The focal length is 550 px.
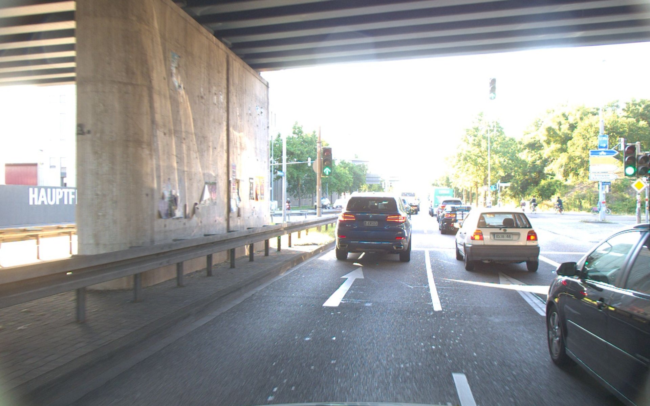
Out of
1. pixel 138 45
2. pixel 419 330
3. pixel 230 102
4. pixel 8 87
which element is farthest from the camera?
pixel 8 87

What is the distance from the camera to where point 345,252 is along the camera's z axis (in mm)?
14342

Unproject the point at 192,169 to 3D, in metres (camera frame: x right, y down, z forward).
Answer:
(-2.64, -0.55, 10.49)

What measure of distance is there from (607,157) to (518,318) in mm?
33228

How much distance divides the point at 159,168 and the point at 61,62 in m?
8.81

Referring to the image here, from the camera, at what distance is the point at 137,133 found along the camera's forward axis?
850cm

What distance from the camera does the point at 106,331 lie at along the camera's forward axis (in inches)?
226

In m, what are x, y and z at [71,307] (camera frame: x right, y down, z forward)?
(-3.30, 1.31, 6.98)

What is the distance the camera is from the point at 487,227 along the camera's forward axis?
12.1 meters

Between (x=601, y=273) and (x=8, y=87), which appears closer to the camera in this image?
(x=601, y=273)

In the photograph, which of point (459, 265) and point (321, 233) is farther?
point (321, 233)

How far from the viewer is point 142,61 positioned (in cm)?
858

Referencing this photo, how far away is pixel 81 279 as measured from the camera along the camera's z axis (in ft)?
17.9

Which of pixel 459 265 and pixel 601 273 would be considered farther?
pixel 459 265

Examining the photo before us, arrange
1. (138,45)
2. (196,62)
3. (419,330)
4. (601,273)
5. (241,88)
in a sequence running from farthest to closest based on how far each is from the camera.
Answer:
(241,88), (196,62), (138,45), (419,330), (601,273)

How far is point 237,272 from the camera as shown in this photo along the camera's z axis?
34.9 feet

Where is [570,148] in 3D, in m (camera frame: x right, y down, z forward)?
(28.15, -5.75, 64.18)

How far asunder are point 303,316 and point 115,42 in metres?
4.88

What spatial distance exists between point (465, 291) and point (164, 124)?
5.90 metres

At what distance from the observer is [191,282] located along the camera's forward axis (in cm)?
929

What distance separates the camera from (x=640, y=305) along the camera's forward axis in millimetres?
3671

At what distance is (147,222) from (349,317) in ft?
11.9

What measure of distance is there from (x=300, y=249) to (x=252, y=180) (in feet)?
8.72
